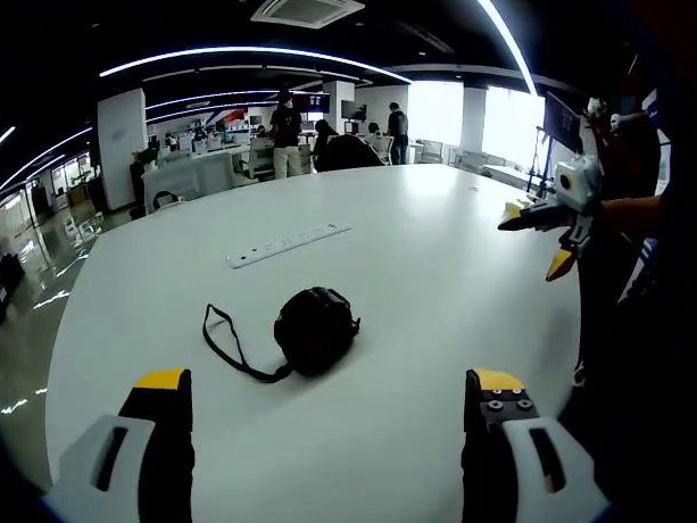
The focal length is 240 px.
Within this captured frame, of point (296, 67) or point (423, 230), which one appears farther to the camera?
point (296, 67)

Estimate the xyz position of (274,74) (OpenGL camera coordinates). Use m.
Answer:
(-1.783, 4.671, -4.371)

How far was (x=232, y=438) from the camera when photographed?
16.8cm

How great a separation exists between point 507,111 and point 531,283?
5415 mm

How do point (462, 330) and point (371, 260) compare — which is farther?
point (371, 260)

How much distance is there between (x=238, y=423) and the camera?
18.4 cm

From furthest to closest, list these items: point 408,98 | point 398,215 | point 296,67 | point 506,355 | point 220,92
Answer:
point 408,98 > point 220,92 > point 296,67 > point 398,215 > point 506,355

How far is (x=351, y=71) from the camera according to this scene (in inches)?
179.17

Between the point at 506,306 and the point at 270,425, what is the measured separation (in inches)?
15.97

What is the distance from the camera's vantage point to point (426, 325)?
12.58 inches

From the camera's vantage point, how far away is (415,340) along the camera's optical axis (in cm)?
29.7

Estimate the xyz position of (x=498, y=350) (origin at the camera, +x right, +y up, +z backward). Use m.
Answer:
(0.215, -0.126, -0.273)

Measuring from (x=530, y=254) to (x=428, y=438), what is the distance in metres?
0.590

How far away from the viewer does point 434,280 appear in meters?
0.414

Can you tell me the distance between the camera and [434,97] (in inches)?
181.53

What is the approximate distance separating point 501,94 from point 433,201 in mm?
5239

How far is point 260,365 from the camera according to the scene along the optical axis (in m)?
0.251

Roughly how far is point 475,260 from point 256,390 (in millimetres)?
486

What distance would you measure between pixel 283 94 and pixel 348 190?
2.379 m

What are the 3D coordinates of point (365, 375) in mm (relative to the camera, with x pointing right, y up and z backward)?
(20, -131, -251)

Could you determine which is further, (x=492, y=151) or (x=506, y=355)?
(x=492, y=151)

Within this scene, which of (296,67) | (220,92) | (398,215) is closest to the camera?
(398,215)

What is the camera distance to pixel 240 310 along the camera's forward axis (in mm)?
325
